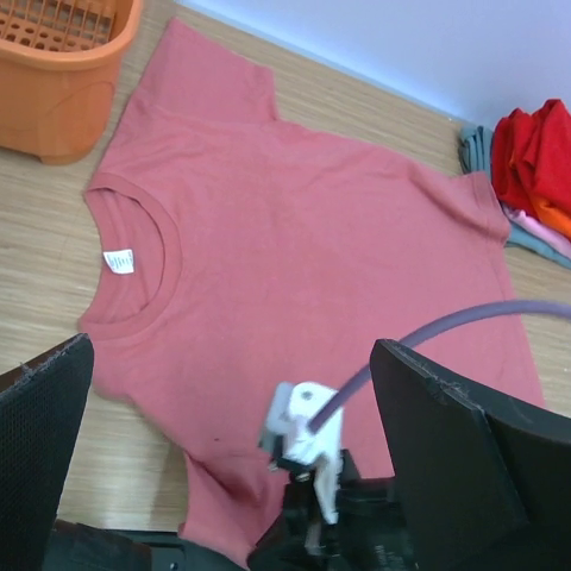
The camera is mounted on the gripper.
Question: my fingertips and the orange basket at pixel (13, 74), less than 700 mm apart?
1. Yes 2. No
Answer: 1

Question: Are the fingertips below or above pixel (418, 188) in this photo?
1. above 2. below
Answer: 2

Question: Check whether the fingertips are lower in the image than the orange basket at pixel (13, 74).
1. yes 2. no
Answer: 1

